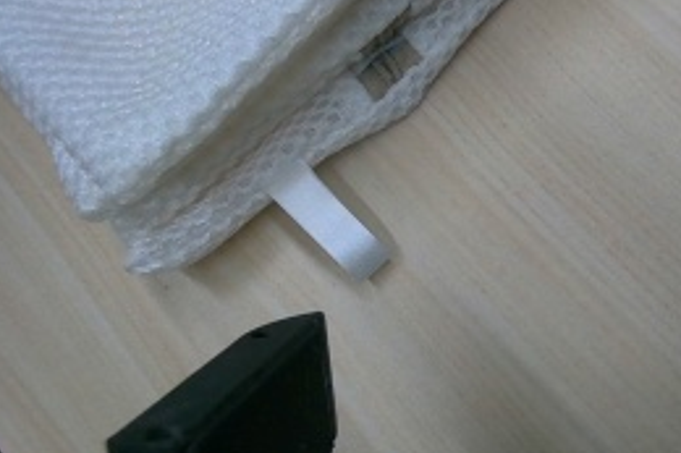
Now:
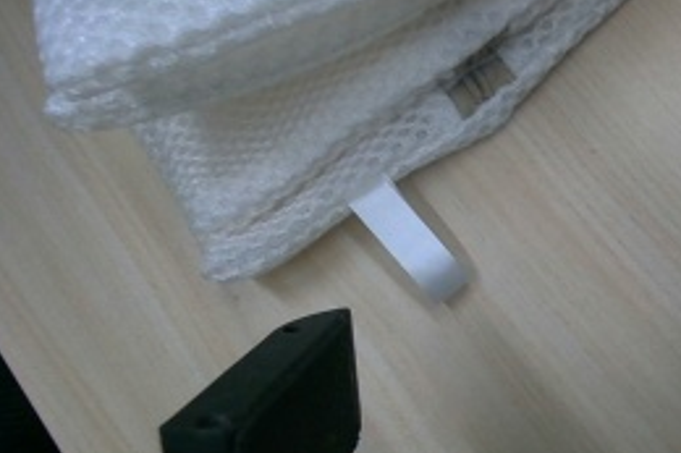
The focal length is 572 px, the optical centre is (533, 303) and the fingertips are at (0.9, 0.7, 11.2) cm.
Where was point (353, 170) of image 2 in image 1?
[269, 157]
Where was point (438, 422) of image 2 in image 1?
[377, 410]
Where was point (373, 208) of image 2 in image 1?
[292, 193]
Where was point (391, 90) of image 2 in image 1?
[300, 74]
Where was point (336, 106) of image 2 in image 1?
[247, 92]
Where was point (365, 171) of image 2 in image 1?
[281, 157]
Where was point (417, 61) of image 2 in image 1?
[323, 44]
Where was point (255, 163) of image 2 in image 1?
[172, 155]
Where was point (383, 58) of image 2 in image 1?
[290, 45]
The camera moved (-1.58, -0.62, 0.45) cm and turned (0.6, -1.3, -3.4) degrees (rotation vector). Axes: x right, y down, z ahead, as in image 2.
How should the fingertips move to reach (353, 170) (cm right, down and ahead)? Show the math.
In image 1: (269, 157)
Lens distortion: small
Corrected for the turn = (269, 157) rotated by (-0.6, 1.3, 3.4) degrees = (294, 150)
Parallax in x = 294 - 353 = -59 px
Pixels from centre = 294 - 533 = -239 px
Depth = (focal length × move right - pixels from centre × move ahead) / parallax = (572 × (-1.58) - (-239) × 0.45) / (-59) = (-903.76 - (-107.55)) / (-59) = -796.21 / (-59) = 13.5 cm
Right of the camera = (x - centre x) × depth / focal length = (353 - 533) × 13.5 / 572 = -4.2 cm
Down from the camera = (y - centre y) × depth / focal length = (170 - 303) × 13.5 / 572 = -3.1 cm
From the fingertips = (right, down, depth) - fingertips = (-4.2, -3.1, 13.5) - (0.9, 0.7, 11.2) = (-5.1, -3.8, 2.3) cm
If I closed now, would that point be between the fingertips? no
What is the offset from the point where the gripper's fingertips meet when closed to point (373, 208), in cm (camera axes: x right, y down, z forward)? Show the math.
In image 1: (292, 193)
Lens distortion: small
Corrected for the turn = (292, 193) rotated by (-0.6, 1.3, 3.4) degrees = (314, 187)
Parallax in x = 314 - 373 = -59 px
Pixels from centre = 314 - 533 = -219 px
Depth = (focal length × move right - pixels from centre × move ahead) / parallax = (572 × (-1.58) - (-219) × 0.45) / (-59) = (-903.76 - (-98.55)) / (-59) = -805.21 / (-59) = 13.6 cm
Right of the camera = (x - centre x) × depth / focal length = (373 - 533) × 13.6 / 572 = -3.8 cm
Down from the camera = (y - centre y) × depth / focal length = (208 - 303) × 13.6 / 572 = -2.3 cm
From the fingertips = (right, down, depth) - fingertips = (-3.8, -2.3, 13.6) - (0.9, 0.7, 11.2) = (-4.7, -3.0, 2.4) cm
If I closed now, would that point be between the fingertips? no
